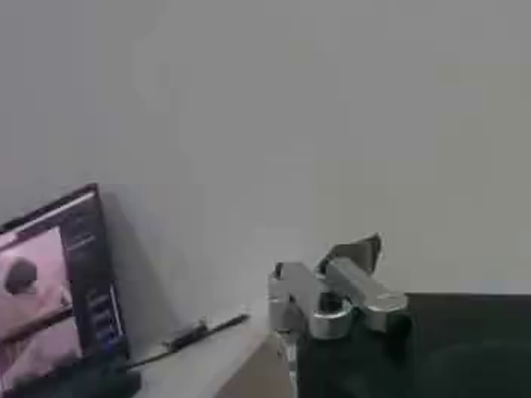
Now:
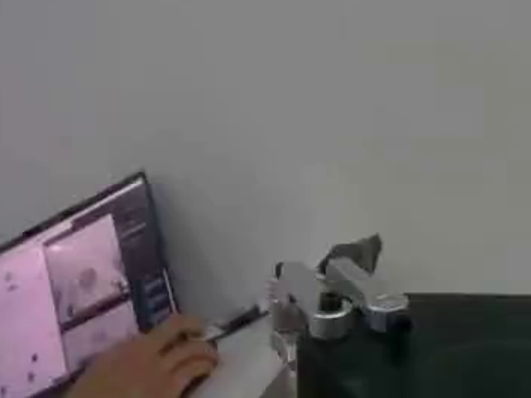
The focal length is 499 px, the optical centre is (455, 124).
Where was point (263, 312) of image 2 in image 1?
[211, 330]
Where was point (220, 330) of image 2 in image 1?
[167, 349]
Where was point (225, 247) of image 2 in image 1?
[176, 263]
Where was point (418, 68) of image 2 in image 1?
[375, 93]
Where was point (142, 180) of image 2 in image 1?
[93, 192]
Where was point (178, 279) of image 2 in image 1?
[125, 296]
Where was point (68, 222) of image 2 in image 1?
[11, 234]
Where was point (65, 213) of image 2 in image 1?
[8, 225]
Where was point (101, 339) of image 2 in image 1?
[41, 356]
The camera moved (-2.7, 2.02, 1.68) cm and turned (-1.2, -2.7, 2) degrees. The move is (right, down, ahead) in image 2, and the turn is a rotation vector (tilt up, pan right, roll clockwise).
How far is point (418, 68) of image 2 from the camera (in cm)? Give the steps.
In image 1: (375, 93)
Lens distortion: small
Without the rotation = (375, 93) rotated by (1.2, 2.7, -2) degrees = (398, 85)
Parallax in x = 398 − 418 = -20 px
Pixels from centre = 398 − 455 = -57 px
Depth = (focal length × move right − pixels from centre × move ahead) / parallax = (499 × (-2.7) − (-57) × 1.68) / (-20) = (-1347.3 − (-95.76)) / (-20) = -1251.54 / (-20) = 62.6 cm
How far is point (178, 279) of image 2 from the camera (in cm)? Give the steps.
In image 1: (125, 296)
Lens distortion: small
Without the rotation = (125, 296) rotated by (1.2, 2.7, -2) degrees = (166, 290)
Parallax in x = 166 − 178 = -12 px
Pixels from centre = 166 − 455 = -289 px
Depth = (focal length × move right − pixels from centre × move ahead) / parallax = (499 × (-2.7) − (-289) × 1.68) / (-12) = (-1347.3 − (-485.52)) / (-12) = -861.78 / (-12) = 71.8 cm
